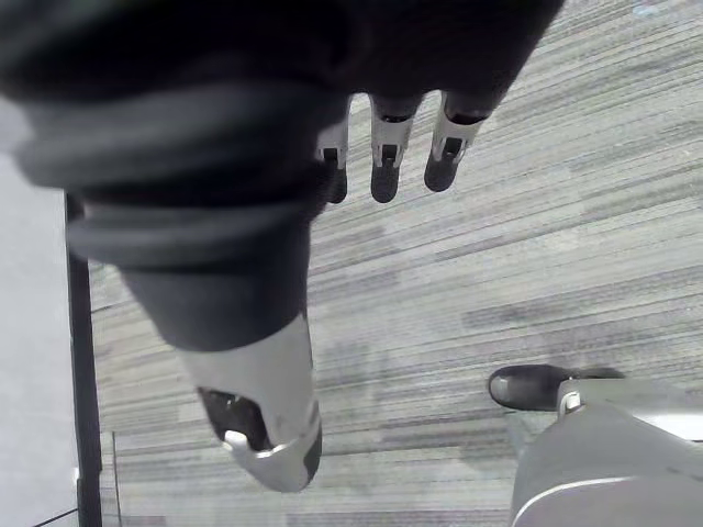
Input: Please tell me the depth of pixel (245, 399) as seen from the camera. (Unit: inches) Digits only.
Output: 2.9
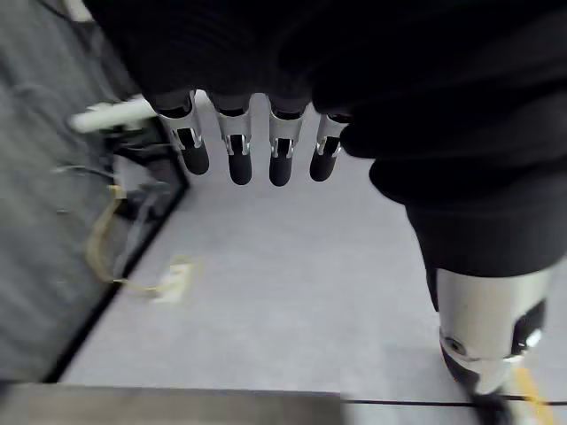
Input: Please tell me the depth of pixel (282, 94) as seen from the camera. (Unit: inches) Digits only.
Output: 3.2
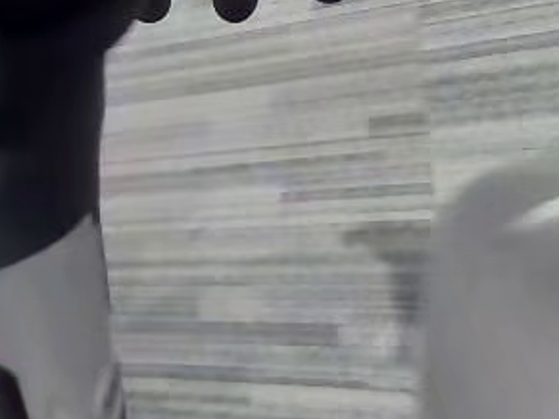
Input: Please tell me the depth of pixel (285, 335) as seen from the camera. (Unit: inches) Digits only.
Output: 26.3
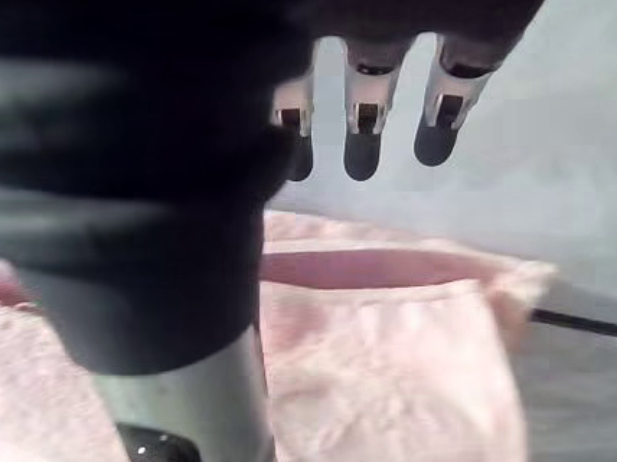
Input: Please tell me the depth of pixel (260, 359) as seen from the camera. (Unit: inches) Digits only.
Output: 3.3
